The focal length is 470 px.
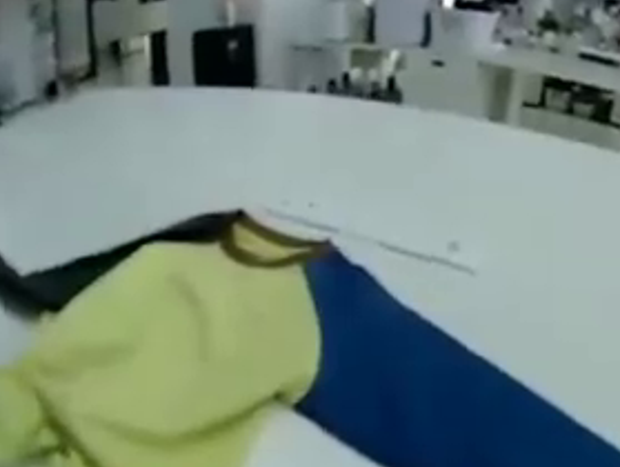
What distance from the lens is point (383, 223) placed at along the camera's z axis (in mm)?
567

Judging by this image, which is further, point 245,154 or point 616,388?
point 245,154

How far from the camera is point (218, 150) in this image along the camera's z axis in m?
0.869

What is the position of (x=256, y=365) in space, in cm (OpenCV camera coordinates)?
(-4.4, 10.1, 35.1)

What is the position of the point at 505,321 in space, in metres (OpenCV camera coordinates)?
(0.176, 0.079, 0.389)

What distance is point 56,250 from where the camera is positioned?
0.575 m

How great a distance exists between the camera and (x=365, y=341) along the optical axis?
0.379 meters

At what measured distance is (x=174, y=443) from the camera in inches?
11.31

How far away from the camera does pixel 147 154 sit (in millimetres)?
890

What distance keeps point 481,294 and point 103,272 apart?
0.414m

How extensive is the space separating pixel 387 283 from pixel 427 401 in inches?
6.21

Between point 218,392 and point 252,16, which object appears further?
point 252,16

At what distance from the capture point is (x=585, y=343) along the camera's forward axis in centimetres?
35.0

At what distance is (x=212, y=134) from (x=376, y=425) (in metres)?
0.786

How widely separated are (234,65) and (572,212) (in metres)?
2.511

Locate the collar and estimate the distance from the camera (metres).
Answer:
(274,243), 0.526 metres

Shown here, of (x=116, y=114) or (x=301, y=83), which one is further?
(x=301, y=83)

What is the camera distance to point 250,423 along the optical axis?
313 mm
